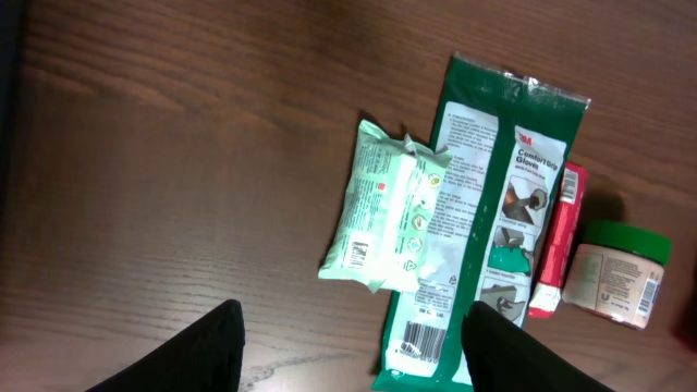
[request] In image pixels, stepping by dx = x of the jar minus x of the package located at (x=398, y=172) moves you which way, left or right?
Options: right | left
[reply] right
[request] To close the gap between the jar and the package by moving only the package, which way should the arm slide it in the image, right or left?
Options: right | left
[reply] right
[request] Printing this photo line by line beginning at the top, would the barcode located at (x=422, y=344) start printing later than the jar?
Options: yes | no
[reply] yes
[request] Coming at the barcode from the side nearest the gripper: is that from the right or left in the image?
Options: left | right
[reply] left
